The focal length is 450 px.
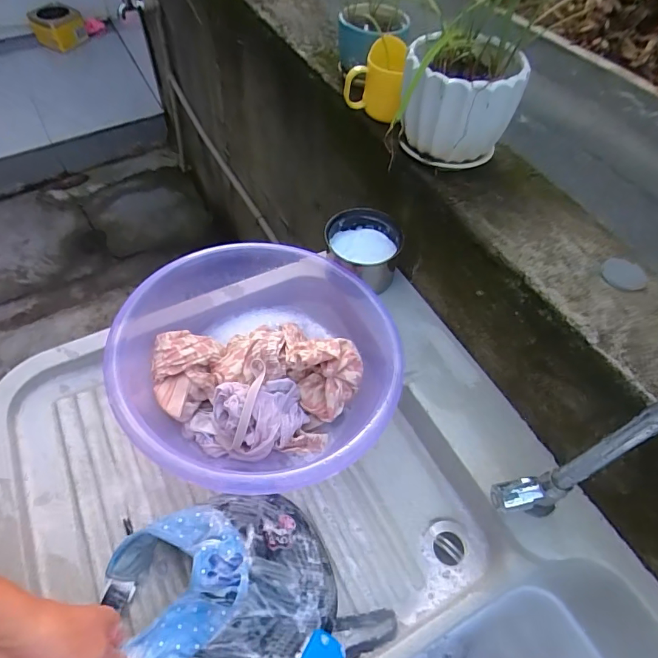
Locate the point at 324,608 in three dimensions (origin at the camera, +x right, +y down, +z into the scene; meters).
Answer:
(-0.004, 0.268, 0.431)

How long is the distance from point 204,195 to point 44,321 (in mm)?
699

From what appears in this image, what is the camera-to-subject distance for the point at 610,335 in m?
0.42

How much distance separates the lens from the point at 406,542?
514 millimetres

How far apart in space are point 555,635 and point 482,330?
363 mm

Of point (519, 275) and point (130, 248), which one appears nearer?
point (519, 275)

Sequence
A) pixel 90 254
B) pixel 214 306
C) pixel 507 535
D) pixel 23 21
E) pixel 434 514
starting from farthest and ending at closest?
pixel 23 21
pixel 90 254
pixel 214 306
pixel 434 514
pixel 507 535

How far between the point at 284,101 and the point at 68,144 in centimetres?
131.6

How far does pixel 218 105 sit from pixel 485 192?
0.85m

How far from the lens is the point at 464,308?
0.57m

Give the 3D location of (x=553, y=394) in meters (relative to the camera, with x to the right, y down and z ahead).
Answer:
(0.245, 0.072, 0.491)

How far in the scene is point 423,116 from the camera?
50.9 centimetres

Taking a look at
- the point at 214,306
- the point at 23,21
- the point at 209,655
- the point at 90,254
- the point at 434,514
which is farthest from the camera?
the point at 23,21

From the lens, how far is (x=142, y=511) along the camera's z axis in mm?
488

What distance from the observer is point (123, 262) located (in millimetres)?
1615

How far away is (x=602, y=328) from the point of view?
0.43 meters

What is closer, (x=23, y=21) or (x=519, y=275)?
(x=519, y=275)

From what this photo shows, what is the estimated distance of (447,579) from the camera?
49.1 centimetres

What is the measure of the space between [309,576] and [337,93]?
2.044ft

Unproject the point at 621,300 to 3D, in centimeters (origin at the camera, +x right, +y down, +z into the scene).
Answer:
(29.2, -2.8, 44.9)

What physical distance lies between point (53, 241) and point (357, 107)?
4.787 ft

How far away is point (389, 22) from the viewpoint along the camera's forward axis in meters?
0.62
